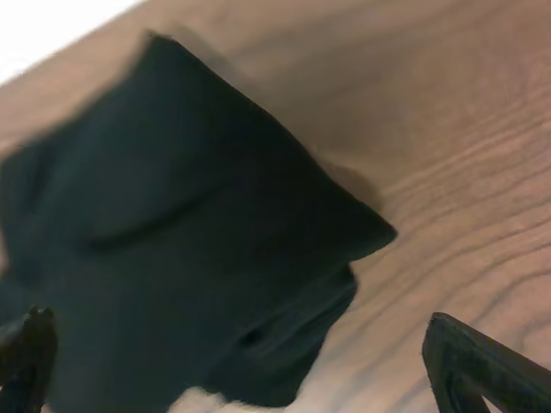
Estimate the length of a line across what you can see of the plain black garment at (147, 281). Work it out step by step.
Actual size ≈ 24.3 cm
Edges: (52, 384), (286, 131)
Size in pixels = √((286 − 52)² + (384 − 131)²) = 345 px
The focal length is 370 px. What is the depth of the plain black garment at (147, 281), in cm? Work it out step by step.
Distance = focal length × actual size / size in pixels = 370 × 24.3 / 345 = 26.1 cm
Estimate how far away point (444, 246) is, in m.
0.221
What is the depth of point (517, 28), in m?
0.231
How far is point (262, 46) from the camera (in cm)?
27.0
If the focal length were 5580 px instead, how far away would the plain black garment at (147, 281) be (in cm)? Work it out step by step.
Distance = focal length × actual size / size in pixels = 5580 × 24.3 / 345 = 393.0 cm
